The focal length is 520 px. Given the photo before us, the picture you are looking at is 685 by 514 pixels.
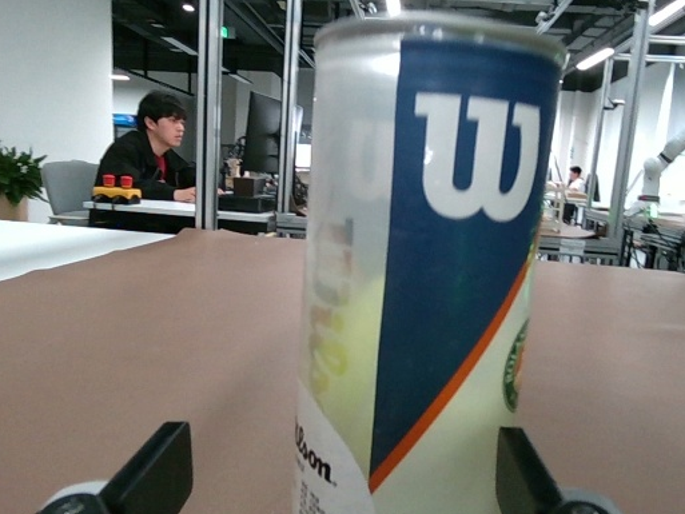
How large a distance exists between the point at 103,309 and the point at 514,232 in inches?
22.45

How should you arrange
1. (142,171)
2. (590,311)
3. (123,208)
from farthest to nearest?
1. (142,171)
2. (123,208)
3. (590,311)

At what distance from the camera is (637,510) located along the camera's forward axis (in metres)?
0.273

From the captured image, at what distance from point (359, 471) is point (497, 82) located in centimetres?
11.3

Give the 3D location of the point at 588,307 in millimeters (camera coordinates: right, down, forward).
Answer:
(356, 73, 726)

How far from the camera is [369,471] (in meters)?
0.147

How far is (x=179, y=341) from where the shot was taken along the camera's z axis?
1.689ft

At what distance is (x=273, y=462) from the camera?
1.019 ft

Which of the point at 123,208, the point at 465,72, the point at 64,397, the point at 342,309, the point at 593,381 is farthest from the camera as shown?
the point at 123,208

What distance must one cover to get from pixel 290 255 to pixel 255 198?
97.8cm

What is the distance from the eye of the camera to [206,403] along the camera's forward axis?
0.383 metres

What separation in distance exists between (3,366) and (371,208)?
0.422m

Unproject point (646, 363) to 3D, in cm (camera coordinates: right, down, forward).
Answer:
(31.2, 10.9, 50.7)

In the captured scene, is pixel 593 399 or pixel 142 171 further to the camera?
pixel 142 171

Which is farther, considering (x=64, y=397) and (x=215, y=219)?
(x=215, y=219)

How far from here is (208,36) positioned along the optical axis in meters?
1.149

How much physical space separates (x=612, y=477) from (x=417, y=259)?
0.858 feet

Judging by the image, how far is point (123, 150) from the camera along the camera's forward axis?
2433 millimetres

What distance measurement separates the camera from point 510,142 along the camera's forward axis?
129mm

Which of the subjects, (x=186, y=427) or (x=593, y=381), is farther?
(x=593, y=381)

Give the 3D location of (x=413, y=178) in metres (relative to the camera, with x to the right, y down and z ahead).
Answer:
(0.018, -0.020, 0.131)

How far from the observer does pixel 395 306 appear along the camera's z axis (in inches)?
5.44

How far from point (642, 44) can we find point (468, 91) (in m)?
1.972
